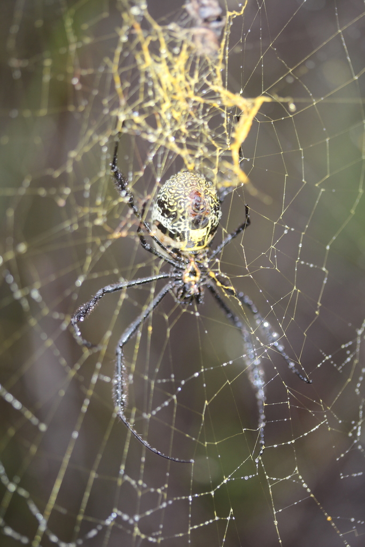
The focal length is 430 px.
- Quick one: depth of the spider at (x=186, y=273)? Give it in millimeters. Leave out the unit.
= 113
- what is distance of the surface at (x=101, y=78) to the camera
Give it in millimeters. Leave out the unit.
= 156
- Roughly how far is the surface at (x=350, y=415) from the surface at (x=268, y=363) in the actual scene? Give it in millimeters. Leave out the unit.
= 35
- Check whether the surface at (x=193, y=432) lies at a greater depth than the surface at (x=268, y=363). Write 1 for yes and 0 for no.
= 1
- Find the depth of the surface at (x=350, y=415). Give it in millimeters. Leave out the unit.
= 127
